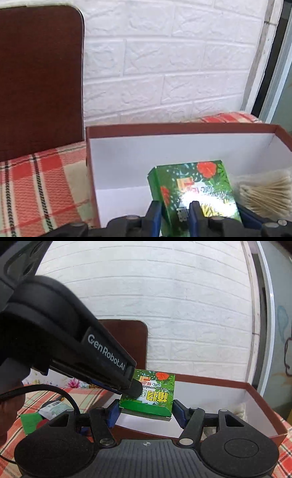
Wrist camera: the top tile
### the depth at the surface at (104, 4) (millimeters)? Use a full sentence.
Relative to the camera, the surface at (104, 4) sits at a depth of 376 mm.

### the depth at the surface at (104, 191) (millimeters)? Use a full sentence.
Relative to the camera, the surface at (104, 191) sits at a depth of 329 mm.

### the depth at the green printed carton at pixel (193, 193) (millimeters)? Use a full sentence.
Relative to the camera, the green printed carton at pixel (193, 193) sits at a depth of 156 mm.

